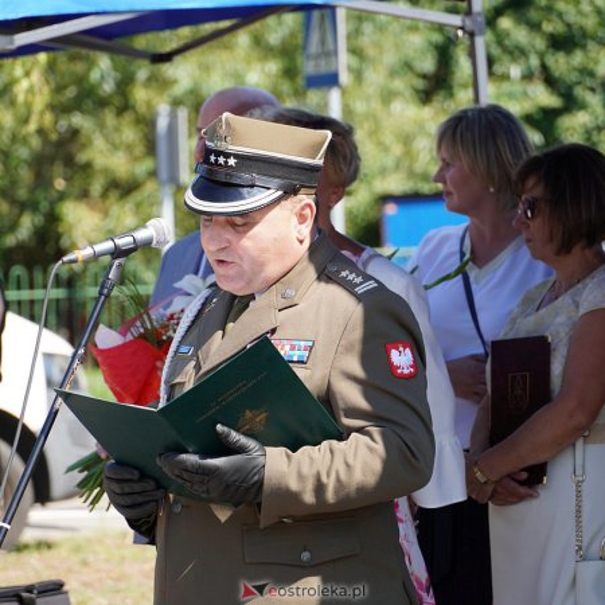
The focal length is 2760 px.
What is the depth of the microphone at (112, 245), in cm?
615.6
